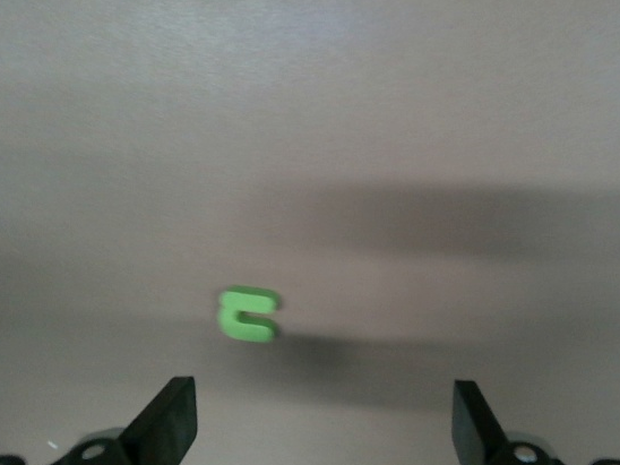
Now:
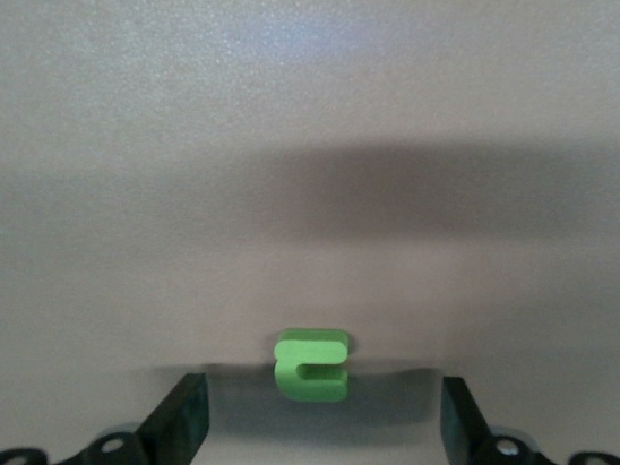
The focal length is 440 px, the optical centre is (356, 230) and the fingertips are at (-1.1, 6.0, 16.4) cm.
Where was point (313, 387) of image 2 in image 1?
[246, 329]
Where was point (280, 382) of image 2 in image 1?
[220, 322]
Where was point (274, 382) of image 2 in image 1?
[215, 321]
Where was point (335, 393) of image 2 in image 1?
[262, 334]
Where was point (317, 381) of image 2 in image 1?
[250, 325]
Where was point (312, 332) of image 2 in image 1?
[250, 288]
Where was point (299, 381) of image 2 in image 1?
[235, 323]
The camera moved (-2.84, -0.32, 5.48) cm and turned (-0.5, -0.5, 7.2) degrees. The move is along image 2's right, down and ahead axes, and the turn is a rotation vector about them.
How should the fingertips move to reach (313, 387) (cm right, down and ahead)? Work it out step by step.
Same point in image 1: (246, 329)
Lens distortion: small
With the camera's turn undone = (246, 329) rotated by (0.5, 0.5, -7.2) degrees = (263, 337)
Shift in x = 263 - 313 = -50 px
Pixels from centre = 263 - 356 = -93 px
Depth = (focal length · move right - pixels from centre · move ahead) / shift = (440 · (-2.84) - (-93) · 5.48) / (-50) = (-1249.6 - (-509.64)) / (-50) = -739.96 / (-50) = 14.8 cm
Right of the camera = (x - centre x) · depth / focal length = (313 - 356) · 14.8 / 440 = -1.4 cm
Down from the camera = (y - centre y) · depth / focal length = (387 - 230) · 14.8 / 440 = 5.3 cm
Offset = (right, down, depth) - fingertips = (-1.4, 5.3, 14.8) - (-1.1, 6.0, 16.4) = (-0.3, -0.7, -1.6) cm
Would closing now pinch that exact spot? yes
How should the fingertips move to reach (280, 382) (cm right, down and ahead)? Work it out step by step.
Same point in image 1: (220, 322)
Lens distortion: small
With the camera's turn undone = (220, 322) rotated by (0.5, 0.5, -7.2) degrees = (237, 334)
Shift in y = 334 - 382 = -48 px
Pixels from centre = 334 - 230 = 104 px
Depth = (focal length · move down - pixels from centre · move ahead) / shift = (440 · (-0.32) - 104 · 5.48) / (-48) = (-140.8 - 569.92) / (-48) = -710.72 / (-48) = 14.8 cm
Right of the camera = (x - centre x) · depth / focal length = (280 - 356) · 14.8 / 440 = -2.6 cm
Down from the camera = (y - centre y) · depth / focal length = (382 - 230) · 14.8 / 440 = 5.1 cm
Offset = (right, down, depth) - fingertips = (-2.6, 5.1, 14.8) - (-1.1, 6.0, 16.4) = (-1.5, -0.9, -1.6) cm
Would closing now pinch that exact spot? yes
